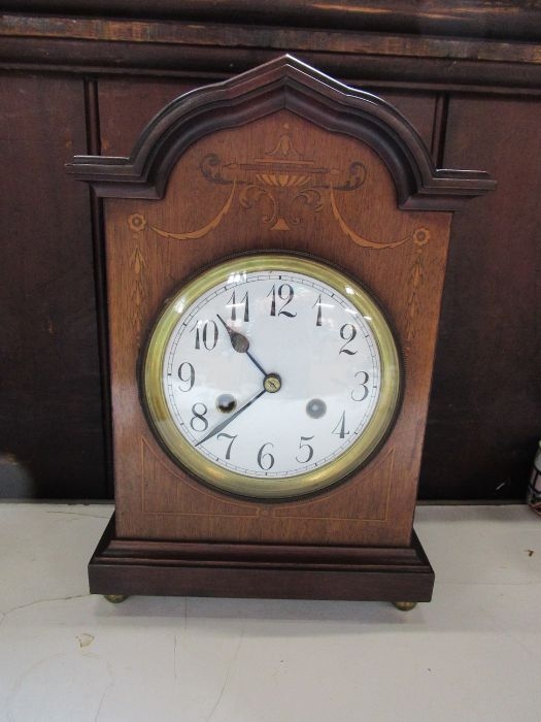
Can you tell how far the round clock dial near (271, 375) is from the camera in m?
0.624 m
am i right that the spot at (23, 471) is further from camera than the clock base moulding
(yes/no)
yes
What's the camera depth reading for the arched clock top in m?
0.575 m
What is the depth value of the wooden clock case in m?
0.599 m
